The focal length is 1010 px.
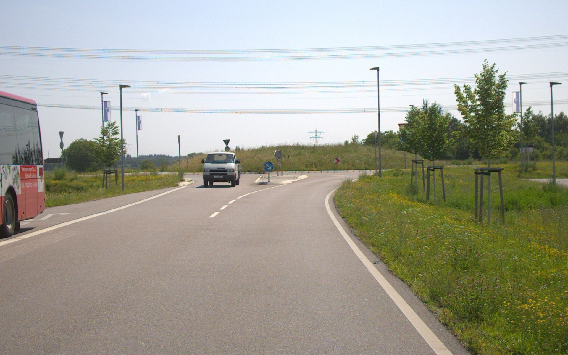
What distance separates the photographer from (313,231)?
2120 centimetres

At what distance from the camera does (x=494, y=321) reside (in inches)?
373

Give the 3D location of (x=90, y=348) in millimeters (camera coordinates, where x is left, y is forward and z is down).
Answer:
(1533, 8086, 1384)

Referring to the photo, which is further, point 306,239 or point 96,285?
point 306,239

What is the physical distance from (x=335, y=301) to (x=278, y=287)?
122 centimetres

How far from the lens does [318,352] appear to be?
7911 mm

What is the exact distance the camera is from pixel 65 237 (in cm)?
1931

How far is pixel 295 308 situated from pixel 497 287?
2.61m

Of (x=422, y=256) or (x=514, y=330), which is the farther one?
(x=422, y=256)

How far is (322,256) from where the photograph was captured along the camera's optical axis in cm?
1574

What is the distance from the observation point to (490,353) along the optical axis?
782 centimetres

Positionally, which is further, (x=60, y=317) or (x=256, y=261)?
(x=256, y=261)

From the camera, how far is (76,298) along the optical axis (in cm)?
1087

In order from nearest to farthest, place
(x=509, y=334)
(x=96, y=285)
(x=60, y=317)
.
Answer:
(x=509, y=334) < (x=60, y=317) < (x=96, y=285)

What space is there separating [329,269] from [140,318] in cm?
485

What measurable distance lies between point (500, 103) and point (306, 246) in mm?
10313

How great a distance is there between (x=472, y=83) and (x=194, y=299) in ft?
56.5

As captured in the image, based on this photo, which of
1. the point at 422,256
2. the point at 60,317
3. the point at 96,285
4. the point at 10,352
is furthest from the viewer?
the point at 422,256

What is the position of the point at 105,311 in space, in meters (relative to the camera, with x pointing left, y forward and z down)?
(1.74, 10.00, 1.34)

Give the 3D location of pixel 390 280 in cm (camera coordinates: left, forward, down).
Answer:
(-135, 1261, 132)

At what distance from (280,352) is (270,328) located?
1072mm

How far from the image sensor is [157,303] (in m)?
10.5

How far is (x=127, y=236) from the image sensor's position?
19.4 metres
